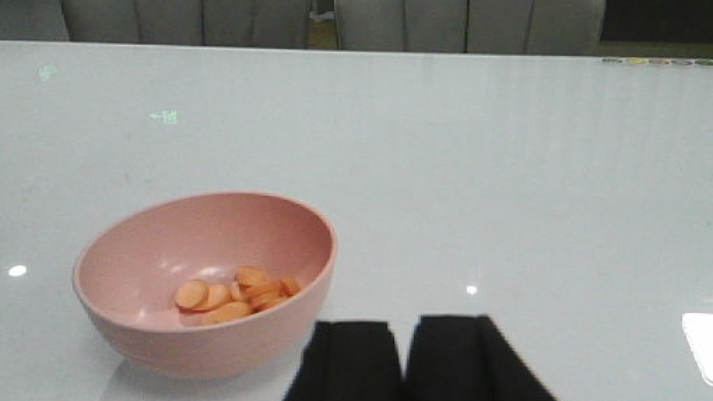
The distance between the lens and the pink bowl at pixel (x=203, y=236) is 0.424 m.
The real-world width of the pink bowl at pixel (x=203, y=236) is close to 0.123 m.
